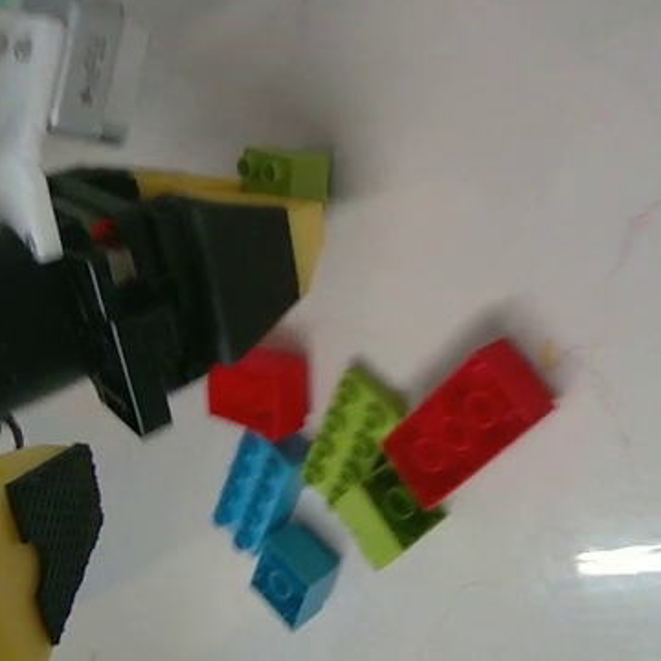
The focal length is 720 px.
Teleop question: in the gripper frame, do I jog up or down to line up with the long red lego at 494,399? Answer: Down.
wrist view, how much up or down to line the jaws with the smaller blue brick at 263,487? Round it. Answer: 18 centimetres down.
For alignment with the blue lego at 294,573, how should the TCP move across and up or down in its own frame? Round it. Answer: 6 centimetres to the left and 22 centimetres down.
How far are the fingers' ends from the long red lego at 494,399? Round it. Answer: 16 centimetres.
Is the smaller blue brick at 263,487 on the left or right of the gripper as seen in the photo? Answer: Left.
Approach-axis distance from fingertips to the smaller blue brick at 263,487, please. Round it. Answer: 17 centimetres.
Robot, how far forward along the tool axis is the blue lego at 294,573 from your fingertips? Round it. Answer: 15 centimetres.
